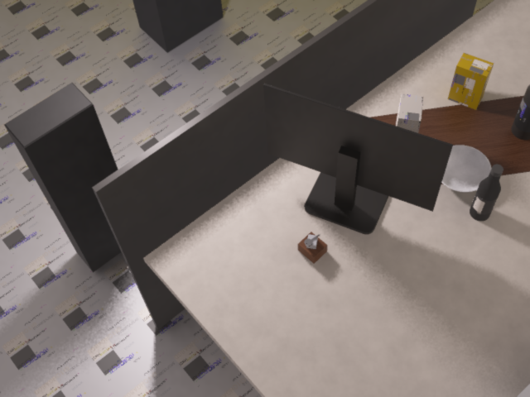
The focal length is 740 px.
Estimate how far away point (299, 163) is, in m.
2.14
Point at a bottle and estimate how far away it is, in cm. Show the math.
Location: (487, 194)
Opposite edges: (478, 188), (498, 196)
Size in the image = √((498 − 478)² + (196 − 188)²) = 22 px
Physical size ≈ 5.9 cm
Distance = focal length × physical size / size in the image = 740 × 5.9 / 22 = 198.5 cm
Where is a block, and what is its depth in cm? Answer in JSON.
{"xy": [313, 252], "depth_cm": 207.5}
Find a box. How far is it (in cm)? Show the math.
Location: (469, 80)
Opposite edges: (454, 75), (485, 86)
Size in the image = √((485 − 454)² + (86 − 75)²) = 33 px
Physical size ≈ 10.0 cm
Distance = focal length × physical size / size in the image = 740 × 10.0 / 33 = 224.2 cm
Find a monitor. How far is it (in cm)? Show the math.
Location: (353, 159)
Opposite edges: (268, 143), (436, 198)
Size in the image = √((436 − 268)² + (198 − 143)²) = 177 px
Physical size ≈ 49.8 cm
Distance = focal length × physical size / size in the image = 740 × 49.8 / 177 = 208.2 cm
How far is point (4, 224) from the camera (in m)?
3.19
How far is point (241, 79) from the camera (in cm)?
356.1
